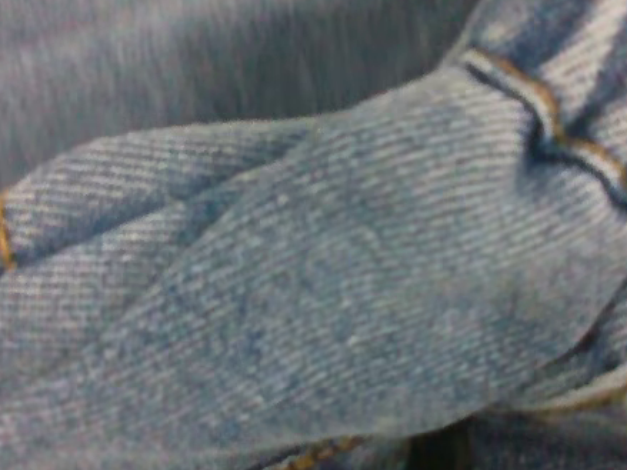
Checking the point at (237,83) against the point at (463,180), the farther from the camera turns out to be the point at (237,83).
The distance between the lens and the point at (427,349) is 3.7 inches.
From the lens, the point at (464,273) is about 3.6 inches away.
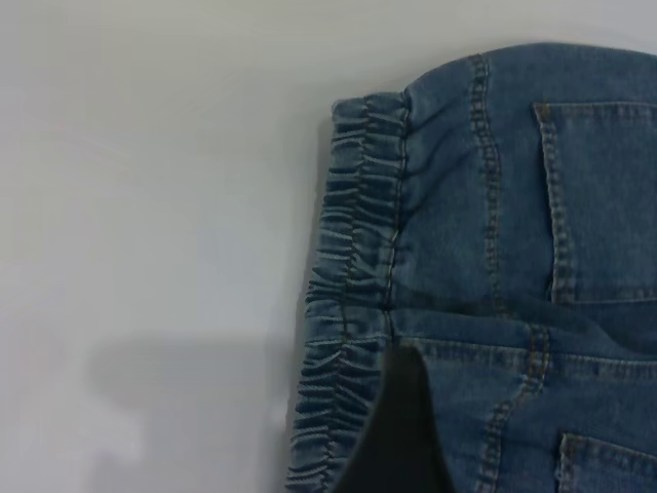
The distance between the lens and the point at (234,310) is 12.6 inches.
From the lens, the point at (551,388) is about 12.2 inches away.
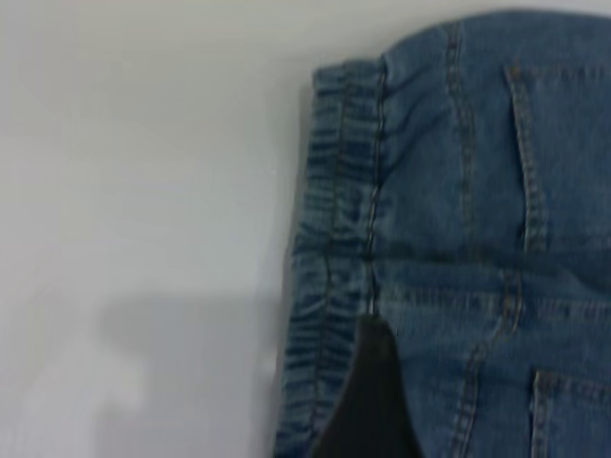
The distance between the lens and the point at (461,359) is 12.6 inches.
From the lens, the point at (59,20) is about 12.9 inches away.
